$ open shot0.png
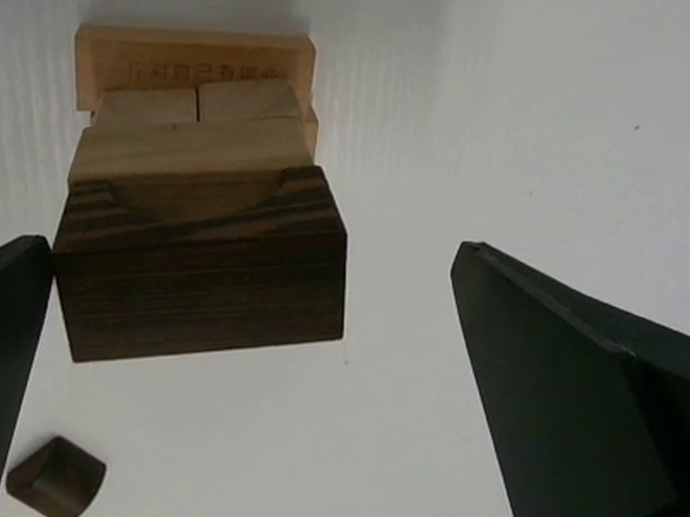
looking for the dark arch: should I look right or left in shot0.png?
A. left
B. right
A
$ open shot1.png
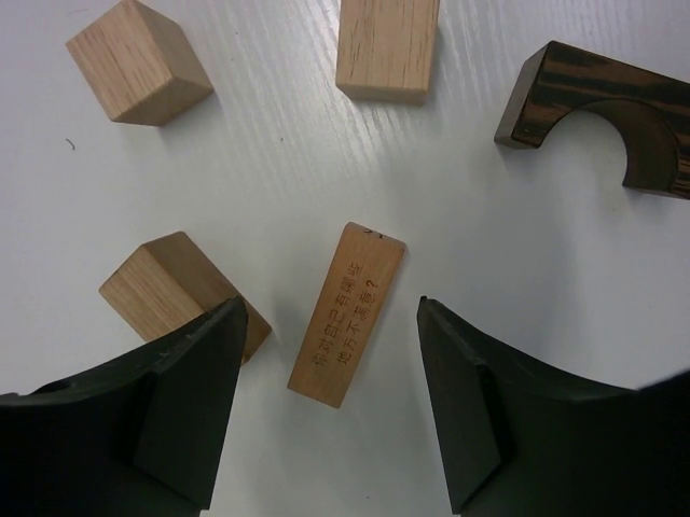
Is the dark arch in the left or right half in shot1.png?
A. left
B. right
B
